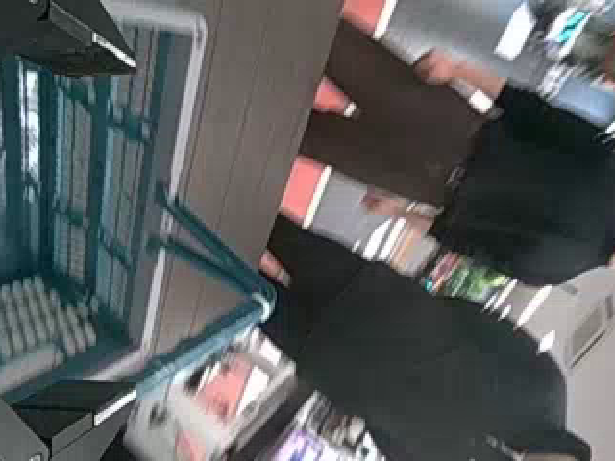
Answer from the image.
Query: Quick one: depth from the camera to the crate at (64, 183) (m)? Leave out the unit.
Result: 0.39
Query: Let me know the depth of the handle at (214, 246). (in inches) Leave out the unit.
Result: 12
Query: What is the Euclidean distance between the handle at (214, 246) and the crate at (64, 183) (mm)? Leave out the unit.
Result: 184
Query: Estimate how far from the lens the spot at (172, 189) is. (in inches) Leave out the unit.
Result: 12
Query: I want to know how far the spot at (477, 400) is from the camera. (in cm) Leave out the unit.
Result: 98
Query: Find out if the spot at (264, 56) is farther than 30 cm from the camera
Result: Yes.
